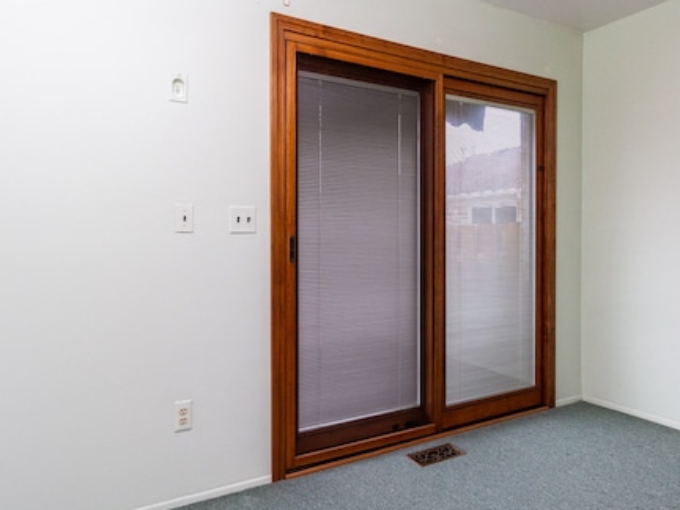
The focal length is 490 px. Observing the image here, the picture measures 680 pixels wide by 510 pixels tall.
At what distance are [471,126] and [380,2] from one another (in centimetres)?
90

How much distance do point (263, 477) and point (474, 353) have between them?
148 centimetres

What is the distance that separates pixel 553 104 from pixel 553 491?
2.33 metres

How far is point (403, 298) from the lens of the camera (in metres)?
2.77

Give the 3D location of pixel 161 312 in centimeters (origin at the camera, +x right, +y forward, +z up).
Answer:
(-73, 201, -24)

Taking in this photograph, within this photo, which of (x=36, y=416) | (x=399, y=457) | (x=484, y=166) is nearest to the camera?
(x=36, y=416)

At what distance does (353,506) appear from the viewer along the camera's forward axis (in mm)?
2062

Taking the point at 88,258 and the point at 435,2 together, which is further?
the point at 435,2

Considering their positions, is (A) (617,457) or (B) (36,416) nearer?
(B) (36,416)

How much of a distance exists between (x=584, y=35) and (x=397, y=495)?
317cm

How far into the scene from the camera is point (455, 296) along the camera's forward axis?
294cm

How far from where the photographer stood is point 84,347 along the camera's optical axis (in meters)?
1.87

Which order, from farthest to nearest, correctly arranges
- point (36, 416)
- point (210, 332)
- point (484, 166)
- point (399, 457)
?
point (484, 166), point (399, 457), point (210, 332), point (36, 416)

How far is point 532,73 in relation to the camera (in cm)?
315

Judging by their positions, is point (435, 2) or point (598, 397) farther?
point (598, 397)

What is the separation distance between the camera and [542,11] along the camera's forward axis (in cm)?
306

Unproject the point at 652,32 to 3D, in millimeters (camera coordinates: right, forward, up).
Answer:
(1879, 3015, 1341)

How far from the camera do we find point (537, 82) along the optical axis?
3153 mm

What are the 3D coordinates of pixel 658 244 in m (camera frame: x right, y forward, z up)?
(1.91, 3.01, 0.06)

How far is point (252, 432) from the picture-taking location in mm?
2221

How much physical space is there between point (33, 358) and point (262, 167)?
117cm

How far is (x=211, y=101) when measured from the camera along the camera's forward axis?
211 centimetres

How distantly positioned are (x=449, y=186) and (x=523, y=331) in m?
1.13
